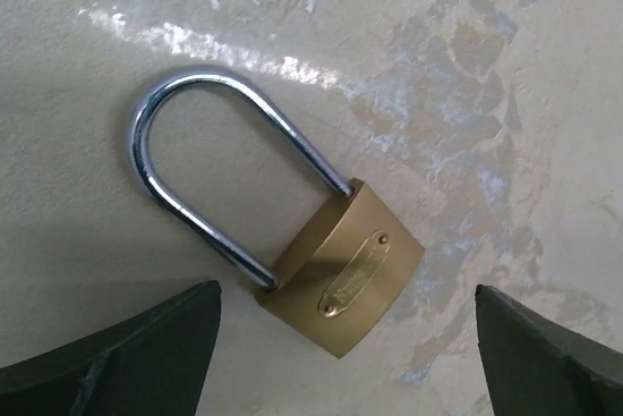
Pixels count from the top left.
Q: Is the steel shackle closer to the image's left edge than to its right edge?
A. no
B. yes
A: B. yes
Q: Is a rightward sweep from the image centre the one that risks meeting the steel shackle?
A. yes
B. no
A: B. no
